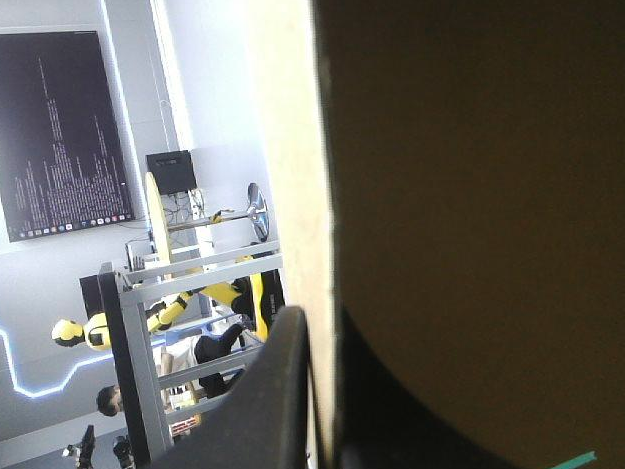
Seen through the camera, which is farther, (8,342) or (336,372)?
(8,342)

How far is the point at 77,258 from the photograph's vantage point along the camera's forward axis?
18.083 feet

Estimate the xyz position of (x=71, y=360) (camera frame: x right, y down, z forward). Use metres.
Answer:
(-2.504, 1.307, 5.241)

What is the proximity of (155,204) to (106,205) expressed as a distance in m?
1.527

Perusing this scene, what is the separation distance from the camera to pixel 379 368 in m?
0.088

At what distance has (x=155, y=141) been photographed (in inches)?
213.64

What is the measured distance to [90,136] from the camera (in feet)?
18.094

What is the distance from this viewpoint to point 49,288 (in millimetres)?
5350

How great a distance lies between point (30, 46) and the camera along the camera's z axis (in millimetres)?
5098

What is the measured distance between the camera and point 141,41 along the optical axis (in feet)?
17.369

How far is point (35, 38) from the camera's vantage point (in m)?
5.096

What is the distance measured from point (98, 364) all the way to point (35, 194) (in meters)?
1.971

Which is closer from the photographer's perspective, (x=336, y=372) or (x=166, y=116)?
(x=336, y=372)

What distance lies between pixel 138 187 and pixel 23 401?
2.469 meters

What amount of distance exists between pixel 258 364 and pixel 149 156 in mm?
5537

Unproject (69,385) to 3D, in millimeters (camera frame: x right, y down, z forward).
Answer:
(-2517, 1562, 5238)

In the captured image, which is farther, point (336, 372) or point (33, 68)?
point (33, 68)

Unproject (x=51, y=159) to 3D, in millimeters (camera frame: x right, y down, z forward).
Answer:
(-2881, -832, 5458)

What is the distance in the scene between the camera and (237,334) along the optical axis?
4.585 metres

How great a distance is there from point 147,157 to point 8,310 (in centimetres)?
210.6

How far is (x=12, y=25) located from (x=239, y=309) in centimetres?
372.5
